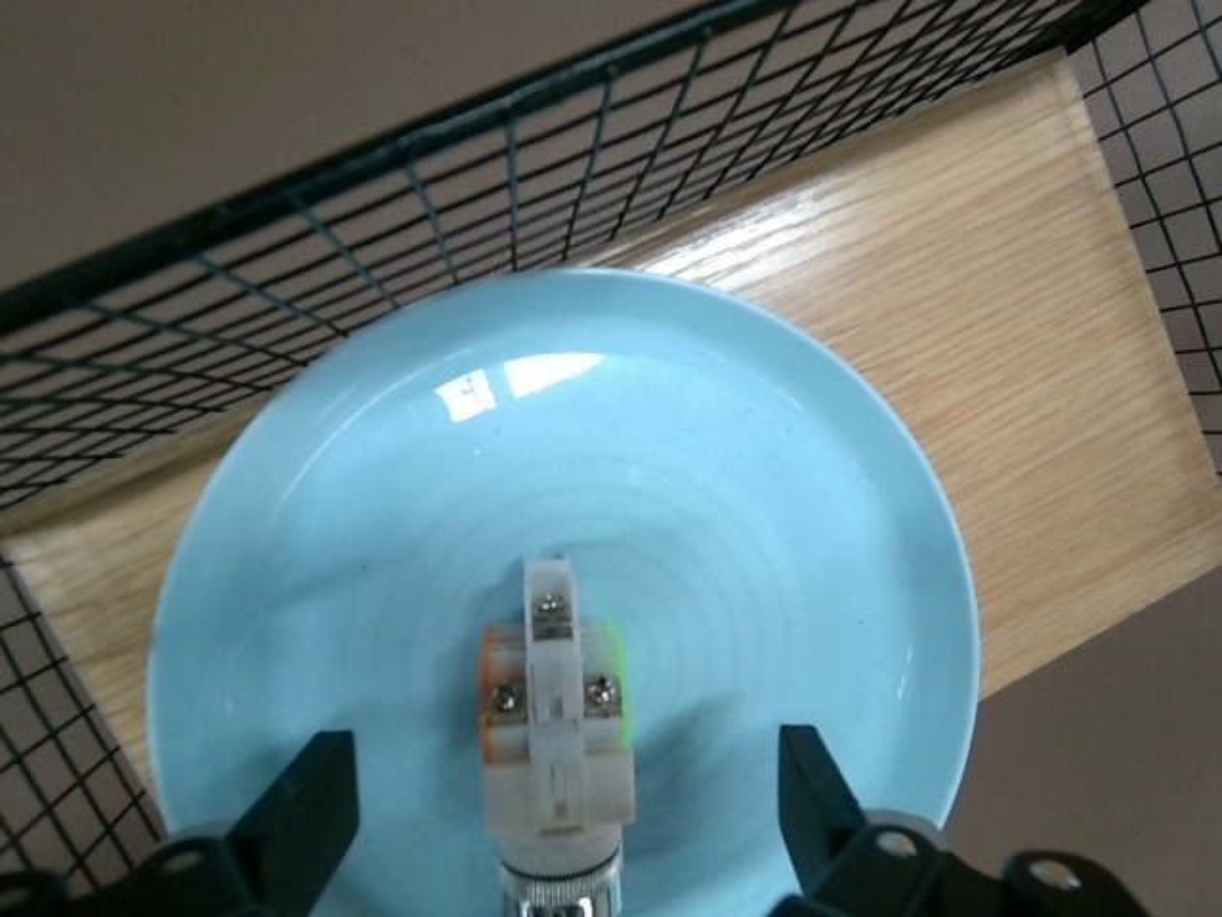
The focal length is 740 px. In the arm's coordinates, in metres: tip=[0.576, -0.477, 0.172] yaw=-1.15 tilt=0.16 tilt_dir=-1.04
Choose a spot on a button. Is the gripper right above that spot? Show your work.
Button: pixel (554, 719)
Where the gripper would land: (570, 746)
Gap right in the picture: about -0.004 m
Gap up in the picture: about 0.015 m
Picture right, in the arm's axes = (cos(yaw), sin(yaw)) = (cos(-1.15), sin(-1.15)) = (0.408, -0.913)
Picture up, in the arm's axes = (-sin(yaw), cos(yaw)) = (0.913, 0.408)
Move = gap right * picture right + gap up * picture up = -0.004 * (0.408, -0.913) + 0.015 * (0.913, 0.408) = (0.012, 0.010) m
New position = tip + move = (0.576, -0.477) + (0.012, 0.010) = (0.588, -0.467) m
Distance to move = sqrt(0.012^2 + 0.010^2) = 0.016 m
Lined up (within 0.02 m)? 0.016 < 0.02, so yes
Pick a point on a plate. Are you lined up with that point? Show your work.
Plate: pixel (344, 574)
Where the gripper would land: (570, 746)
Gap right in the picture: about -0.050 m
Gap up in the picture: about 0.038 m
Picture right, in the arm's axes = (cos(yaw), sin(yaw)) = (cos(-1.15), sin(-1.15)) = (0.408, -0.913)
Picture up, in the arm's axes = (-sin(yaw), cos(yaw)) = (0.913, 0.408)
Move = gap right * picture right + gap up * picture up = -0.050 * (0.408, -0.913) + 0.038 * (0.913, 0.408) = (0.014, 0.061) m
New position = tip + move = (0.576, -0.477) + (0.014, 0.061) = (0.590, -0.416) m
Distance to move = sqrt(0.014^2 + 0.061^2) = 0.063 m
Lined up (within 0.02 m)? 0.063 >= 0.02, so no
